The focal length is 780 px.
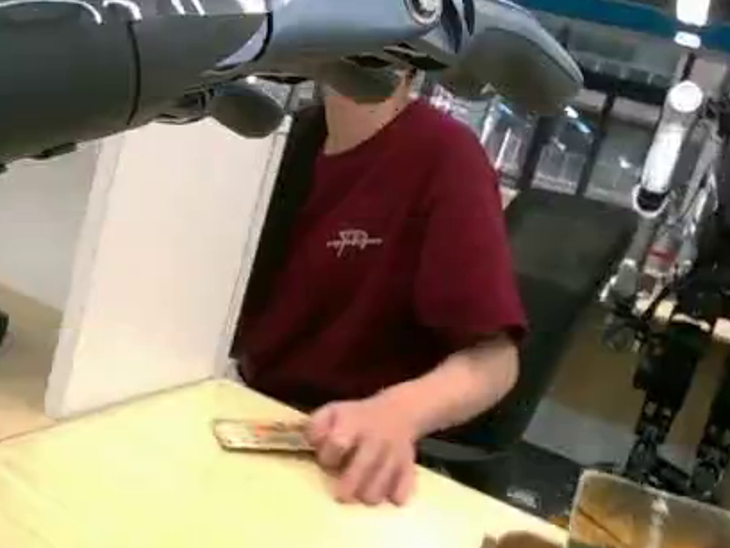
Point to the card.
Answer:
(259,436)

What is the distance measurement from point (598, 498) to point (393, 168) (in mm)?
619

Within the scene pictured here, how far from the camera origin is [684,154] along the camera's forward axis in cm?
192.6

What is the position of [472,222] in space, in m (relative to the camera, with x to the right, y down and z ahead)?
(0.112, -0.054, 0.812)

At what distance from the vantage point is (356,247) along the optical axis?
33.02 inches

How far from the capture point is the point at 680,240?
2016 mm

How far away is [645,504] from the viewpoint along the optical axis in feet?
0.833

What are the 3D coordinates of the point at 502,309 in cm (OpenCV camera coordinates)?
(13.8, 3.6, 77.6)

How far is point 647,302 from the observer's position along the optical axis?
202.5 cm

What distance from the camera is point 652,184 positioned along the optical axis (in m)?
1.931

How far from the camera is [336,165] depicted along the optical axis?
0.876 m

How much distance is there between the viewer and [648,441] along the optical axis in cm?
206.7

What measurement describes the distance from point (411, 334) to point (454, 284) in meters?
0.083
